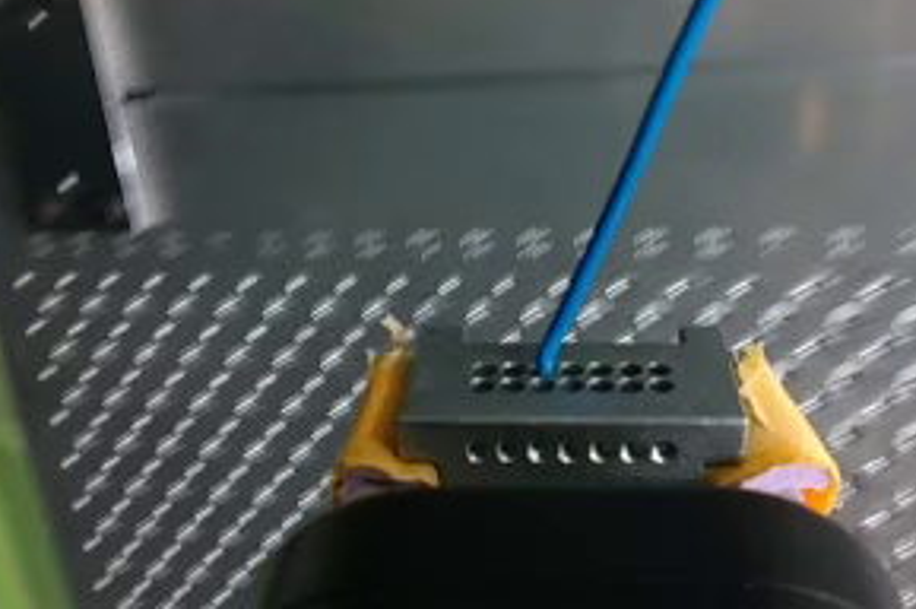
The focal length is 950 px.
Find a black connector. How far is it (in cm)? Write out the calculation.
Position in the image: (575, 398)
Endpoints: (401, 403), (740, 407)
Apparent size = sqrt((740 - 401)^2 + (407 - 403)^2) = 339 px
True size: about 4.1 cm
Distance = focal length * true size / apparent size = 950 * 4.1 / 339 = 11.5 cm
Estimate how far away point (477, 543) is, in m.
0.078
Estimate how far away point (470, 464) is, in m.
0.115
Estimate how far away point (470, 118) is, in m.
0.312
